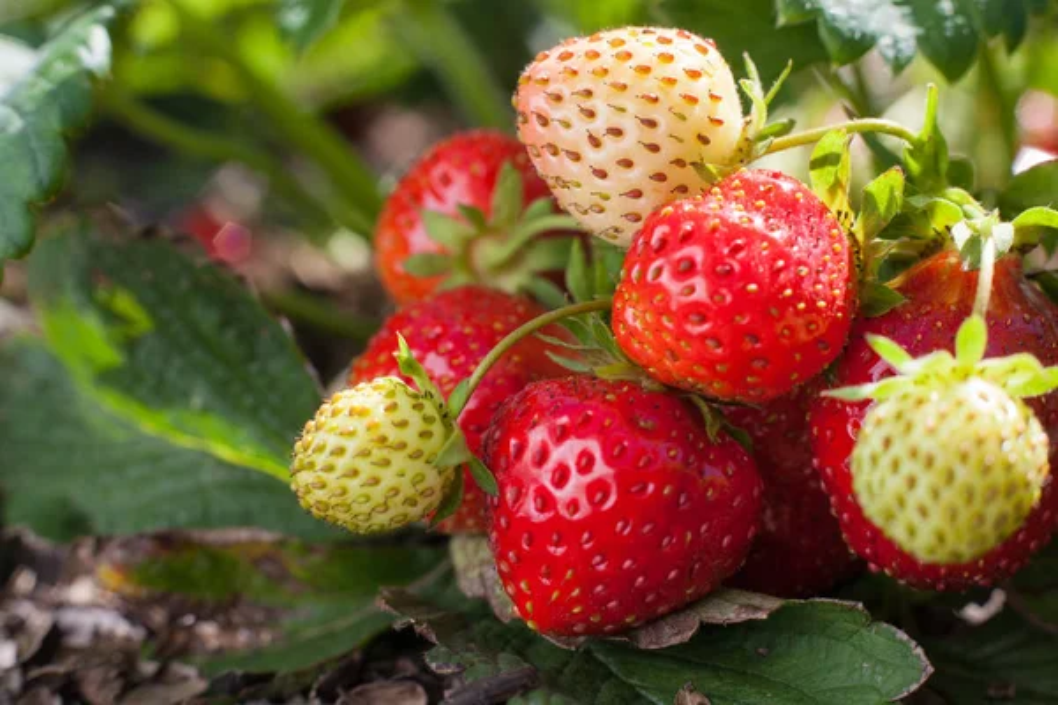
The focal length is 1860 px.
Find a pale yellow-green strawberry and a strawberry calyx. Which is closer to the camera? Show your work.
Pale yellow-green strawberry: at (949, 467), depth ≈ 19.2 cm
Strawberry calyx: at (452, 437), depth ≈ 21.8 cm
Compare the depths: 19.2 < 21.8
Closer to the camera: pale yellow-green strawberry
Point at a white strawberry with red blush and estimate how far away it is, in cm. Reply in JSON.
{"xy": [628, 122], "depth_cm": 22.0}
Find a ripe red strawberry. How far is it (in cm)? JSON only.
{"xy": [612, 504], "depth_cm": 21.9}
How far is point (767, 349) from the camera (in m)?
0.21
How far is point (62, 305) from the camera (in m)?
0.31
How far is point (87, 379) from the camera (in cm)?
30.8
